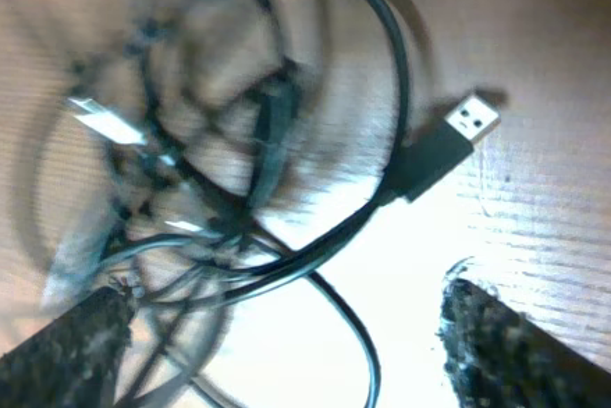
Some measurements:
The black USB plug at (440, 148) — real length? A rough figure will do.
4 cm
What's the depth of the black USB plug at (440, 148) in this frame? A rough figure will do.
16 cm
